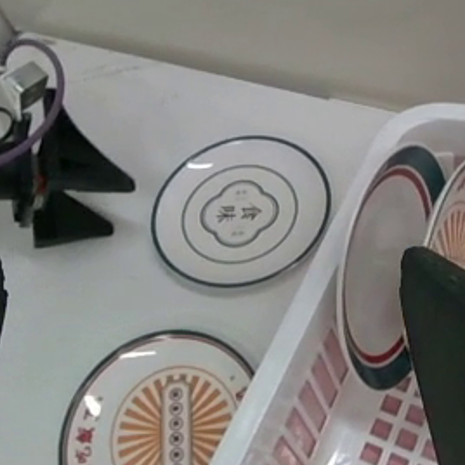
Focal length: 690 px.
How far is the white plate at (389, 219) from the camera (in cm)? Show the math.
Physical size ≈ 16.8 cm
Edges: (363, 380), (404, 148)
Apparent size = √((404 − 363)² + (380 − 148)²) = 236 px
Depth = focal length × physical size ÷ apparent size = 690 × 16.8 ÷ 236 = 49.1 cm
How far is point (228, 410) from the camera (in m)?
0.56
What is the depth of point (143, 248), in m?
0.69
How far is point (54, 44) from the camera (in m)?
0.94
